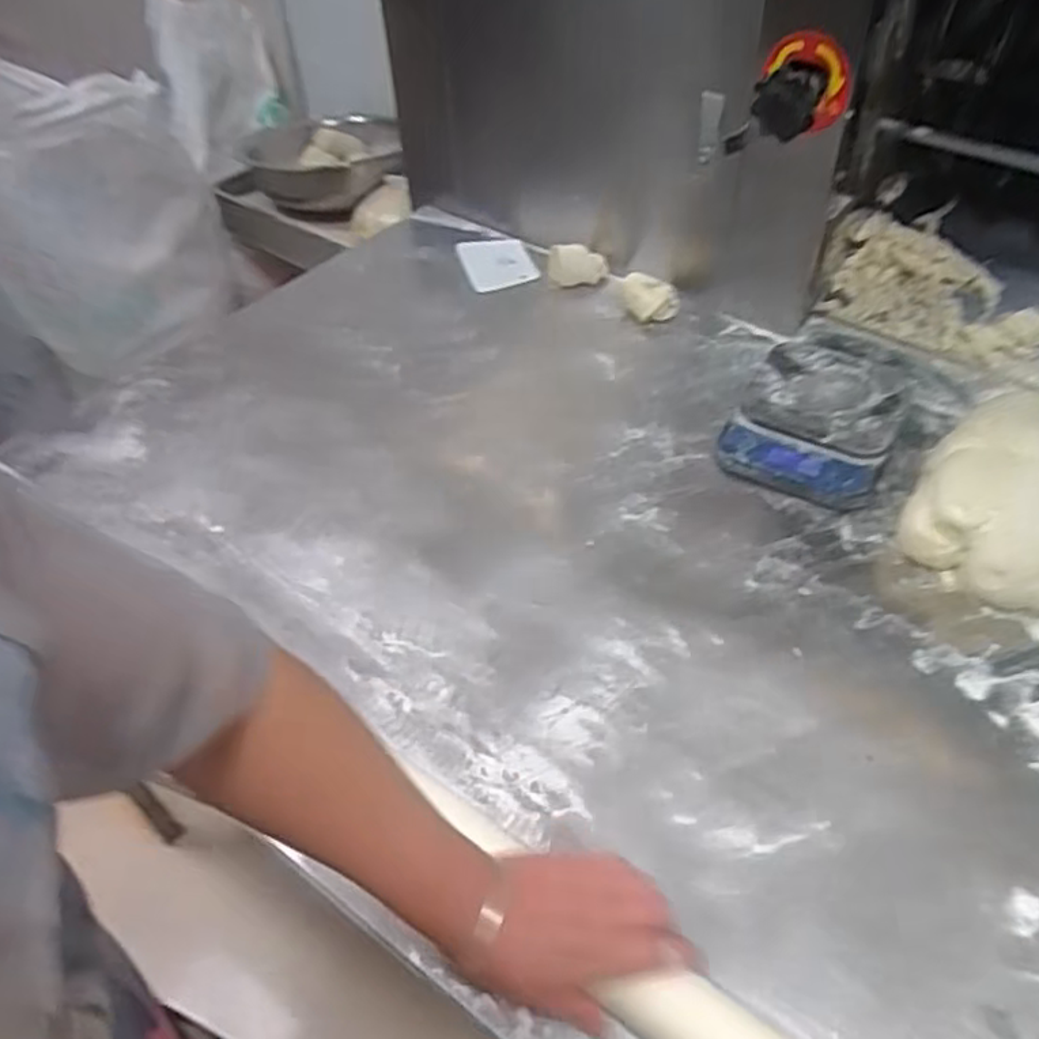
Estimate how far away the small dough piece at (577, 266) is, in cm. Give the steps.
Endpoints: (545, 269), (610, 269)
Real span: about 8.4 cm
Span in pixels = 610 - 545 = 65 px
Focal length: about 840 px
Depth = focal length * real span / span in pixels = 840 * 8.4 / 65 = 108.6 cm
